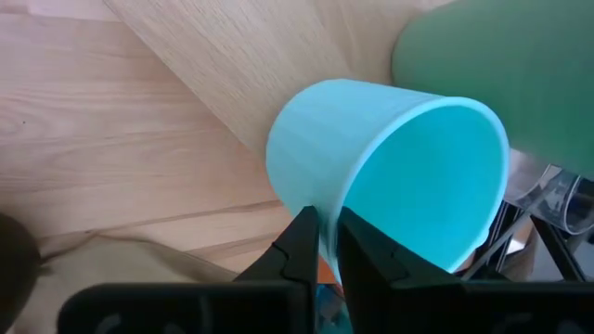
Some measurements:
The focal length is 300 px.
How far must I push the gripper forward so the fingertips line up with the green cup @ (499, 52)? 1.2 in.
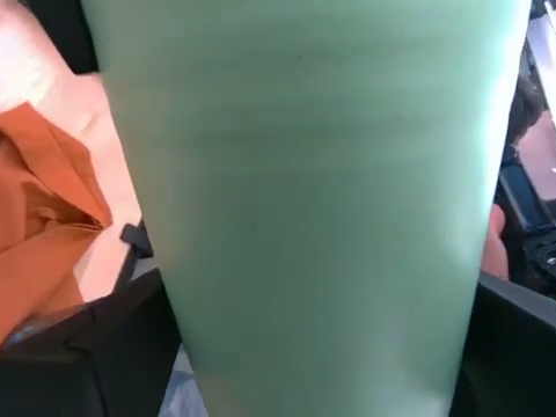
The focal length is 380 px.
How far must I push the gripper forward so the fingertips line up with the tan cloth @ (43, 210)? 11.6 in.
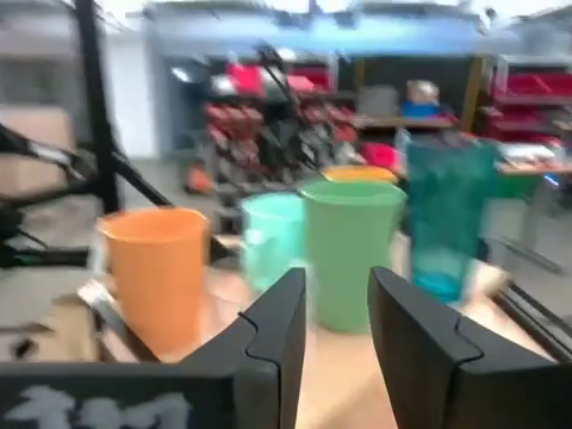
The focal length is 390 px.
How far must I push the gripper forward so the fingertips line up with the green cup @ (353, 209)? 7.2 in.
